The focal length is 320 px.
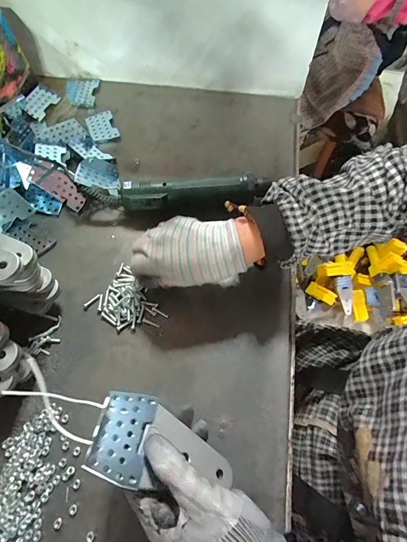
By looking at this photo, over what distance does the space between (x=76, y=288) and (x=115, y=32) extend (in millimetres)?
469

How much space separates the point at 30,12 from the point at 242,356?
0.667 metres

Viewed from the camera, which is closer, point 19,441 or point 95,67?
point 19,441

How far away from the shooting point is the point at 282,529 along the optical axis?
28.8 cm

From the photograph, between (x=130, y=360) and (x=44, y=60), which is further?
(x=44, y=60)

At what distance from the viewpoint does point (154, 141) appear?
1.788ft

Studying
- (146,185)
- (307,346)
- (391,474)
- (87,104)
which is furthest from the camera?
(87,104)

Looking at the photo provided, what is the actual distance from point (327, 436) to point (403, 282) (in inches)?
42.81

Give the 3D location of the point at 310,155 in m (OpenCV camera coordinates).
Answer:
(0.465, -0.501, 1.374)

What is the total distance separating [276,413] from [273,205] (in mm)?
221

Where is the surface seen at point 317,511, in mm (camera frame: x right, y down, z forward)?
(123, 260, 341)

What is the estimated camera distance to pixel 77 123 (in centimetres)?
54.9

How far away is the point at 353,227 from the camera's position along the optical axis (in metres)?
0.338

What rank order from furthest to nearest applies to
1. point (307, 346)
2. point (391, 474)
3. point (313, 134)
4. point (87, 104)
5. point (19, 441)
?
point (313, 134) → point (87, 104) → point (307, 346) → point (19, 441) → point (391, 474)

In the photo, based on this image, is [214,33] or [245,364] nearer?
[245,364]

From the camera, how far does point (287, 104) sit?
611 mm

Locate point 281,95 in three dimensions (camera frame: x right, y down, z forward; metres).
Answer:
(0.152, -0.341, 0.613)

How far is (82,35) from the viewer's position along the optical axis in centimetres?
56.7

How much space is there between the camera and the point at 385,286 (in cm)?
120.6

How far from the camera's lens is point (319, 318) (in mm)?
1258

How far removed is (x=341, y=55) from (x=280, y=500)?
4.141 ft

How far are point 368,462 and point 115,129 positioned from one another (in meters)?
0.574

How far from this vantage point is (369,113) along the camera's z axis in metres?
1.195
